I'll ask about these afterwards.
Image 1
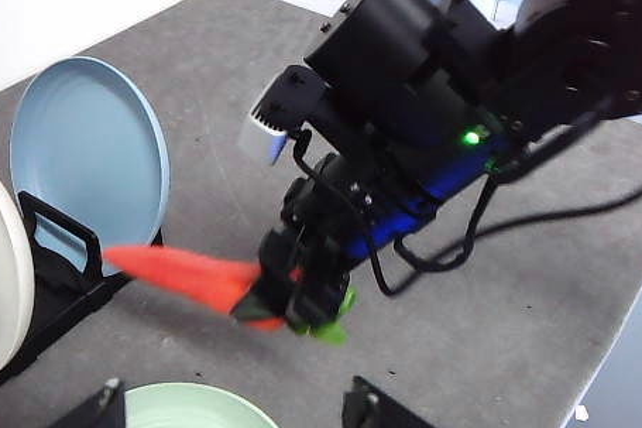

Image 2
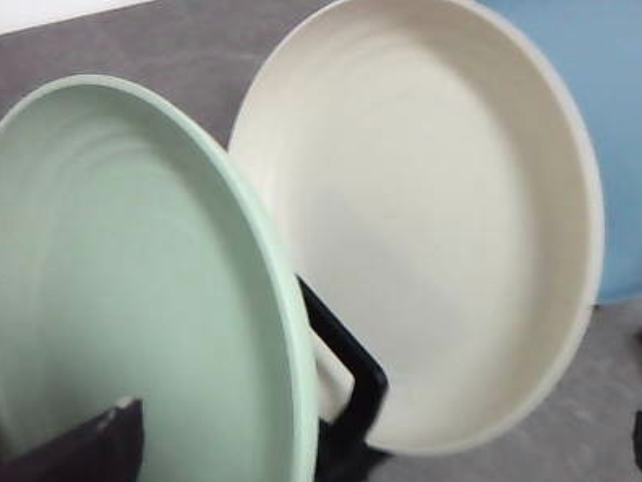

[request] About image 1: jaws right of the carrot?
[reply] Yes.
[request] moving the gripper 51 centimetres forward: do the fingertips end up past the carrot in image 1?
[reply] Yes.
